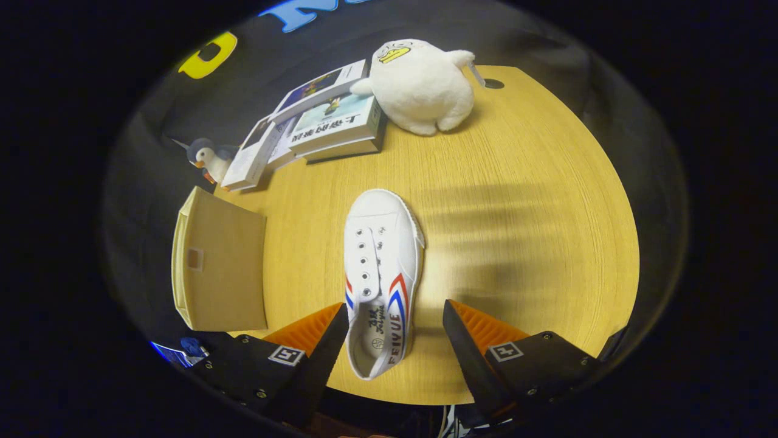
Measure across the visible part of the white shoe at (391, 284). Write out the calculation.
True span ~ 7.7 cm
Edge pixels: (345, 284), (418, 284)
Apparent span = 418 - 345 = 73 px
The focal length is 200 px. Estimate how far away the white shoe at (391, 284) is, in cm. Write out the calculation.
Depth = focal length * true span / apparent span = 200 * 7.7 / 73 = 21.1 cm
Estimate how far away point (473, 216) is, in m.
0.224
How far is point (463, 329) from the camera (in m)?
0.100
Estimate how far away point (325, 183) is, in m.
0.336
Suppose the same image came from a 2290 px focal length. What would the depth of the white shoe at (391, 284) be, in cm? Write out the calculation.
Depth = focal length * true span / apparent span = 2290 * 7.7 / 73 = 241.5 cm
